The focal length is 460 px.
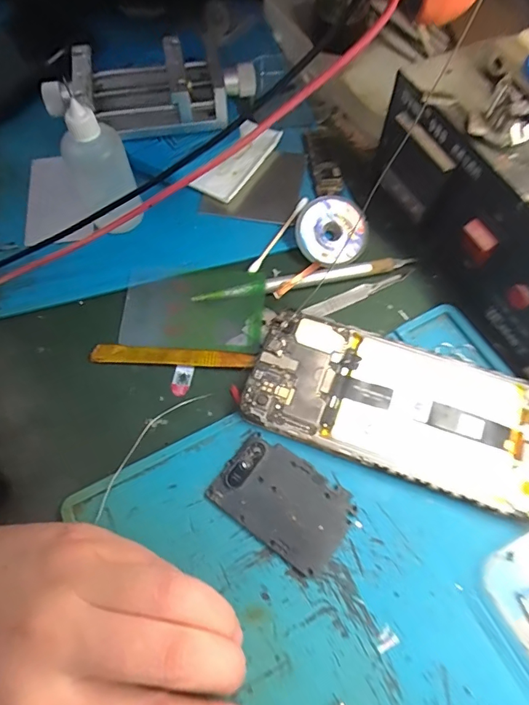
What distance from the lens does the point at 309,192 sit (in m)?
0.319

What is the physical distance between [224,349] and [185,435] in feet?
0.185

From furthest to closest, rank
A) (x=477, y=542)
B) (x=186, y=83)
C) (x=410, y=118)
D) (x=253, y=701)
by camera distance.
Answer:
1. (x=186, y=83)
2. (x=410, y=118)
3. (x=477, y=542)
4. (x=253, y=701)

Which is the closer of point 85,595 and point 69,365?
point 85,595

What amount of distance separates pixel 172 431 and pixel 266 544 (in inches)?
3.06

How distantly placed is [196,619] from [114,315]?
180 millimetres

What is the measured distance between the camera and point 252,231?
310mm

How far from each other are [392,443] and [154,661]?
0.143 meters

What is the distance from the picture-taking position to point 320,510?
230 mm

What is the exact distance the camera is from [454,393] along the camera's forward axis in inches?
9.69

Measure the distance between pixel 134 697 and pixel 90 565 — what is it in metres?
0.049

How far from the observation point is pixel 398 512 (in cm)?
23.2

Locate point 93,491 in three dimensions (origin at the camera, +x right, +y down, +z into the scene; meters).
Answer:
(-0.088, 0.072, 0.238)

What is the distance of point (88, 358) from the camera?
27.3cm

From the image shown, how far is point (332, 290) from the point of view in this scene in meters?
0.289

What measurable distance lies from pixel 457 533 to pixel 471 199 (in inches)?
6.67

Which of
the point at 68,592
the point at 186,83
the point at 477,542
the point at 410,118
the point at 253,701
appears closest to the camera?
the point at 68,592

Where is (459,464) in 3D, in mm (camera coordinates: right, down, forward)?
(98, 56, 231)

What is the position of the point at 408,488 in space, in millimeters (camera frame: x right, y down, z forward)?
(73, 69, 234)

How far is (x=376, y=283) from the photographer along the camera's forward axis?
29.3 centimetres

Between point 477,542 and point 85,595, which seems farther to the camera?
point 477,542

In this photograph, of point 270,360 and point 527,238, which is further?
point 270,360

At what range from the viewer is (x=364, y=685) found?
201mm
